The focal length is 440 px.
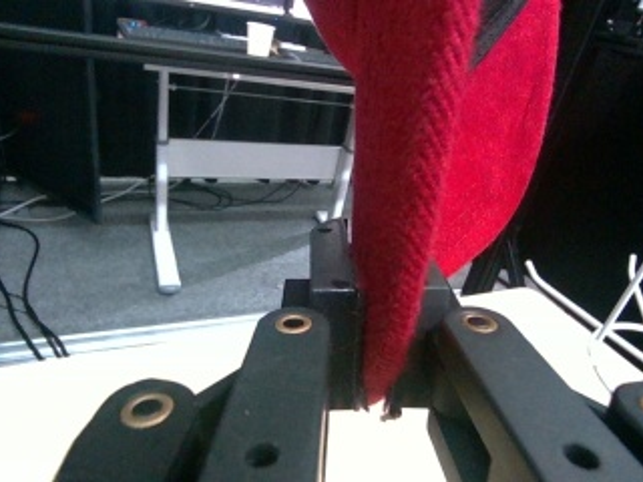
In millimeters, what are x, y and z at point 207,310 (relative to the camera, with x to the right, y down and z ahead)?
(-364, 222, 1399)

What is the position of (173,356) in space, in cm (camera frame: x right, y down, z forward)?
(-14.8, 11.6, 43.7)

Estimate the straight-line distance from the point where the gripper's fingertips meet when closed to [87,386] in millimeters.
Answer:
374

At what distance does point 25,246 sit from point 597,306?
1929 millimetres

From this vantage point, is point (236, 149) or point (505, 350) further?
point (236, 149)

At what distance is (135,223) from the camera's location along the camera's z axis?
1747mm

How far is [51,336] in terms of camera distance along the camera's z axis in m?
1.167

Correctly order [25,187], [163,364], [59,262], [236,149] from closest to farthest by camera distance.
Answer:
[163,364], [59,262], [236,149], [25,187]

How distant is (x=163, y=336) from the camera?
49.63 inches

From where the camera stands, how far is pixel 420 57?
61 mm

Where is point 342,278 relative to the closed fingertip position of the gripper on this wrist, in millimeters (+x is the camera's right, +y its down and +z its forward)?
(-5, 5, -26)

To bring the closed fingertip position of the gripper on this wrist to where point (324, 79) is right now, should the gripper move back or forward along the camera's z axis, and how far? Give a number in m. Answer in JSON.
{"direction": "forward", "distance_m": 0.933}

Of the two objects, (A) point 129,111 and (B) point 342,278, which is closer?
(B) point 342,278

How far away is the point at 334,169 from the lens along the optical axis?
1861 mm

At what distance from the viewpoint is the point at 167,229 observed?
5.534ft

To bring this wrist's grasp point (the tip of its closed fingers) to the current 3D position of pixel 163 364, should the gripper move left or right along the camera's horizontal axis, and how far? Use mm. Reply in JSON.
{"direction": "left", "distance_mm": 164}

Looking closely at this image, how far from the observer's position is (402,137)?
6.6 cm

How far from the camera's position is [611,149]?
4.411ft

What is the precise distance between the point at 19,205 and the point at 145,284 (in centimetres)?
67.1

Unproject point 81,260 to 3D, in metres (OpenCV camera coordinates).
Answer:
(-0.823, 0.065, 1.485)

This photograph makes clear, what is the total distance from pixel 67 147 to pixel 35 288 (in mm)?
464

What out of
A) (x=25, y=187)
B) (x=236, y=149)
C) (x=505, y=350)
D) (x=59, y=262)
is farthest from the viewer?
(x=25, y=187)

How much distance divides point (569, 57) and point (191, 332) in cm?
137.5

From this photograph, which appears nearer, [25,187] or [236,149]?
[236,149]

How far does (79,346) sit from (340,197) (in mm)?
1148

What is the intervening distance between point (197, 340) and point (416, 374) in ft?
1.361

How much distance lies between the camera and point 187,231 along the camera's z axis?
177.5 cm
